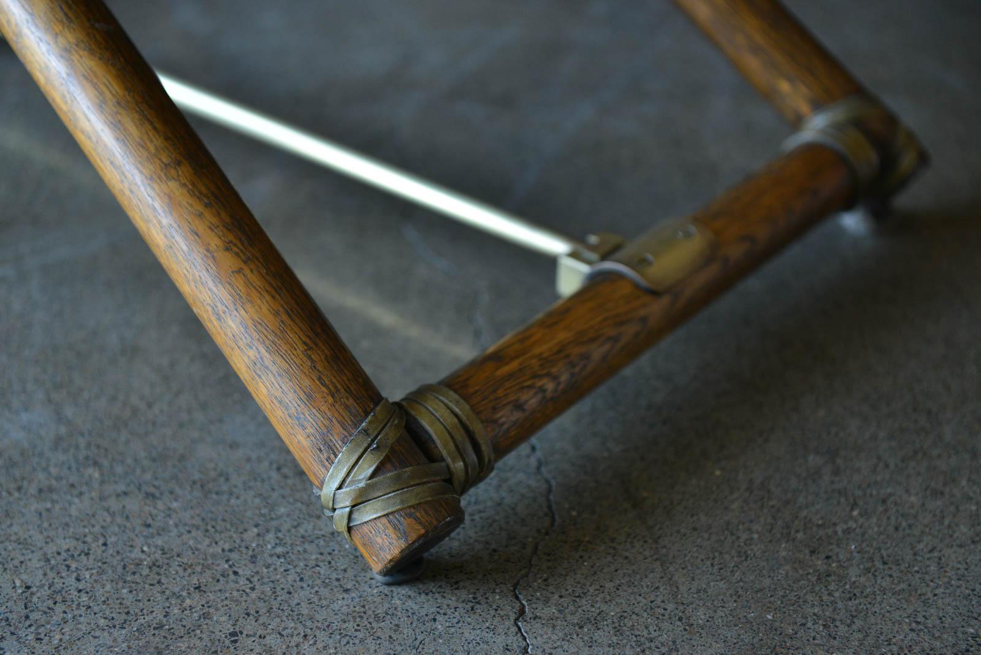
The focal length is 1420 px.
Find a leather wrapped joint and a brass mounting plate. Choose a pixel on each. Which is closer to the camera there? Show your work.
Leather wrapped joint: at (414, 481), depth: about 57.5 cm
Brass mounting plate: at (661, 255), depth: about 67.9 cm
Comparison: 57.5 < 67.9
Closer: leather wrapped joint
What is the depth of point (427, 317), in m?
0.762
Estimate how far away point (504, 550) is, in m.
0.628
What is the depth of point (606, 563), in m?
0.623
